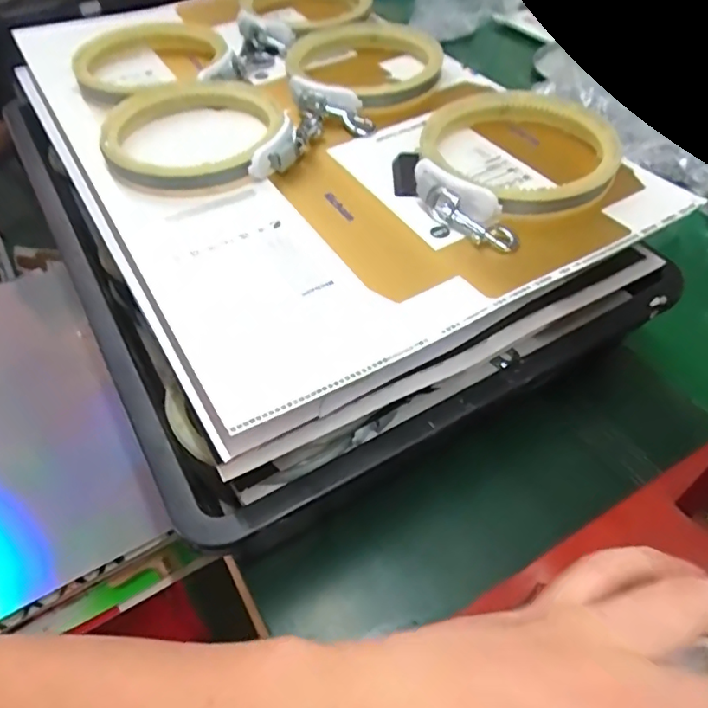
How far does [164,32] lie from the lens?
47.8 centimetres

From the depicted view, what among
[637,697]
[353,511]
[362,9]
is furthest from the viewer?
[362,9]

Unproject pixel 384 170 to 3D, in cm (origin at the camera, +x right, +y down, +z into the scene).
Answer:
(2.1, -12.3, 37.8)

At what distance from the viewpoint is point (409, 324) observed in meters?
0.286

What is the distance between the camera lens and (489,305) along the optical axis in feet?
0.950

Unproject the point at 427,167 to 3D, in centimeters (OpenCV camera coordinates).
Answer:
(4.4, -11.3, 34.3)

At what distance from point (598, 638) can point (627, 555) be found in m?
0.042

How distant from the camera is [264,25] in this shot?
0.494m

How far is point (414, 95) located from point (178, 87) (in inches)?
6.93

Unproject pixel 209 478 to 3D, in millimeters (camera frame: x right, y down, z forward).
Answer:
(-91, 78, 354)

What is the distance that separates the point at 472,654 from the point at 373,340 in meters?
0.149

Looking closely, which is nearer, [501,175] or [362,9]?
[501,175]

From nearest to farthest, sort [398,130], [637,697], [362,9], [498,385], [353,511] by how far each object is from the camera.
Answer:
1. [637,697]
2. [498,385]
3. [353,511]
4. [398,130]
5. [362,9]

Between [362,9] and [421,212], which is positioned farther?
[362,9]

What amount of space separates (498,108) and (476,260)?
5.58 inches

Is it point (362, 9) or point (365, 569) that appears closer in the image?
point (365, 569)

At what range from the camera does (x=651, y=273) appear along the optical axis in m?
0.371

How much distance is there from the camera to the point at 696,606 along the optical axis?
7.40 inches

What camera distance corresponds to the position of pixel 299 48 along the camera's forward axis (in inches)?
18.09

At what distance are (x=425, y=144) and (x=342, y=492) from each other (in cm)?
23.1

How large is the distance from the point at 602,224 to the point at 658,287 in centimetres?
7.6

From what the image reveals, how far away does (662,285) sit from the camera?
37.8cm

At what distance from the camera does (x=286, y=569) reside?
1.156ft
